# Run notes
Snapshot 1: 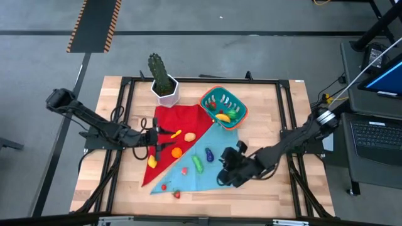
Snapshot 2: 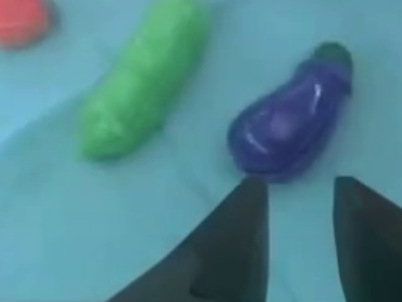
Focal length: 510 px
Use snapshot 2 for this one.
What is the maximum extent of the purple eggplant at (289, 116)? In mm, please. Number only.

65

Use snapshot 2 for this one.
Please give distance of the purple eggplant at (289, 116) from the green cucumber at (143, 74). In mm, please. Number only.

67

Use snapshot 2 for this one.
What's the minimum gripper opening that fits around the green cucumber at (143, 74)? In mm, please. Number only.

32

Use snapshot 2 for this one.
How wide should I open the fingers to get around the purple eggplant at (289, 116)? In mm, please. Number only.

32

